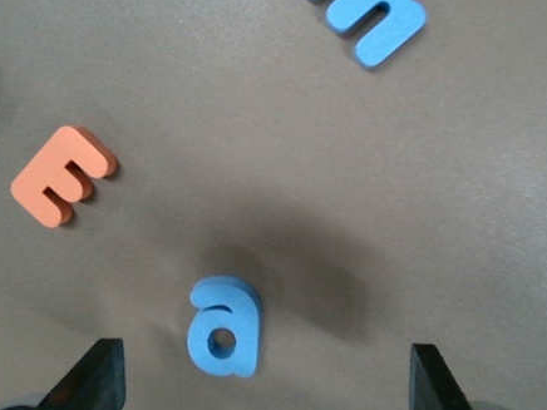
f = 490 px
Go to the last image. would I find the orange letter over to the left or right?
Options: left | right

left

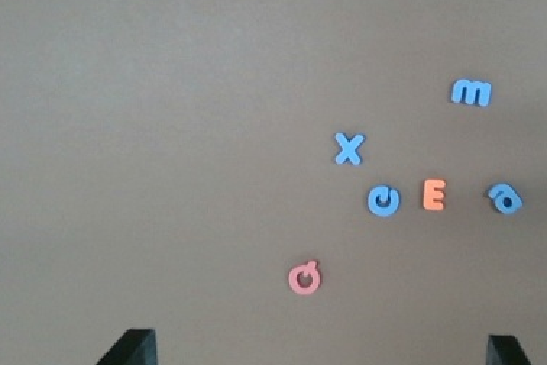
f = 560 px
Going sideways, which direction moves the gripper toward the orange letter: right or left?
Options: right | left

right

